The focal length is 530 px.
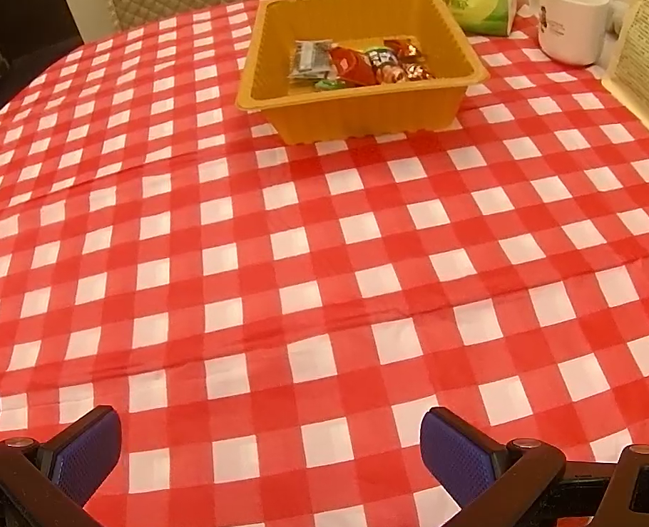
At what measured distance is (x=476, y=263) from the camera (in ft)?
1.225

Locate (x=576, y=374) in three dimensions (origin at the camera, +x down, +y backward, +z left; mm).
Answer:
(68, -305, -160)

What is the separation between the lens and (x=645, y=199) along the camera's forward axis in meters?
0.395

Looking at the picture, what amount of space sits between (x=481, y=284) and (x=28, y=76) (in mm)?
3093

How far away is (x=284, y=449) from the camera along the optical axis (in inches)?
11.80

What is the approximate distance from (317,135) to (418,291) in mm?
196

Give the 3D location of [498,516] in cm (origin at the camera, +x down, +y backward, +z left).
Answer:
(3.7, -7.0, -2.7)

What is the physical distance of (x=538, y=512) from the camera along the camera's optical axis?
0.076 metres

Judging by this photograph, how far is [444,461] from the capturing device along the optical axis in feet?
0.394

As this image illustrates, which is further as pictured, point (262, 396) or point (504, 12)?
point (504, 12)

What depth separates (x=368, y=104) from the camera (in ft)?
1.466

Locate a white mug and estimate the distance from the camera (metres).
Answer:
(569, 22), 0.503 metres

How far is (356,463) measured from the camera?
0.943 ft

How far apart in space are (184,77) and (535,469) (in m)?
0.645

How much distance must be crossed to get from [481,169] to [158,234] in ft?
0.923

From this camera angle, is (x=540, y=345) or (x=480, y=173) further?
(x=480, y=173)

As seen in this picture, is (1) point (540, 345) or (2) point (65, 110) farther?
(2) point (65, 110)

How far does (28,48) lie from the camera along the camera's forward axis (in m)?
2.853
